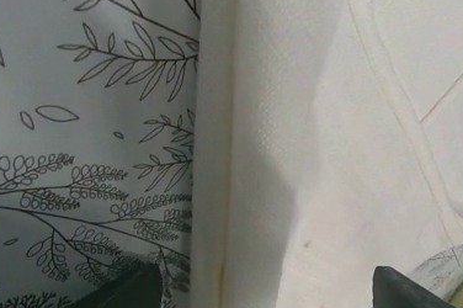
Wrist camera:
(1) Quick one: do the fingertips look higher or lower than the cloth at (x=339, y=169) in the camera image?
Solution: lower
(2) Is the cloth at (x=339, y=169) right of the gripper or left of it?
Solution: right
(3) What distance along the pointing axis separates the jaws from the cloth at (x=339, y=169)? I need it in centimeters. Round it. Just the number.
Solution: 5
